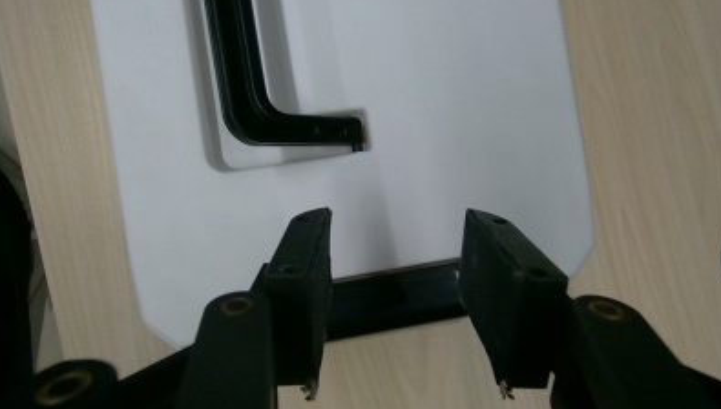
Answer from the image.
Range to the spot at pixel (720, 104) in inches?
12
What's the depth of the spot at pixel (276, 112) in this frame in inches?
5
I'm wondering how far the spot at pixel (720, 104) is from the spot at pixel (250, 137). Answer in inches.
15
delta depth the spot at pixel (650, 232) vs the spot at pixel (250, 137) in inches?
7
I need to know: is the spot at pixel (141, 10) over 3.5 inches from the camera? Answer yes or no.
yes
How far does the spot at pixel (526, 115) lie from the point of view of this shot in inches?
6
